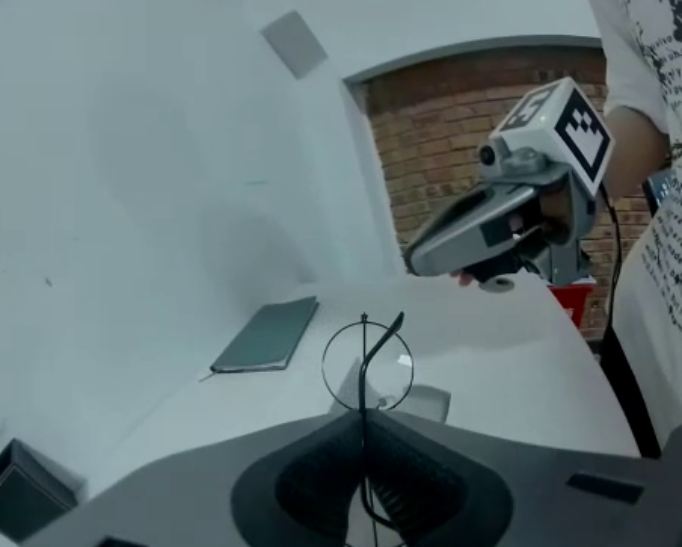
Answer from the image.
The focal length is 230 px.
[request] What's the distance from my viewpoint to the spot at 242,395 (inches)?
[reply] 12 inches
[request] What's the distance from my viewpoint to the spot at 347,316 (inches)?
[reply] 17 inches
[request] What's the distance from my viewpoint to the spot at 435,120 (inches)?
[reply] 32 inches
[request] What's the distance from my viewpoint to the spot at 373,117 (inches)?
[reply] 36 inches
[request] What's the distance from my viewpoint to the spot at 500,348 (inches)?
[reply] 9 inches
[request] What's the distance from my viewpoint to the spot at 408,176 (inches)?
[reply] 38 inches
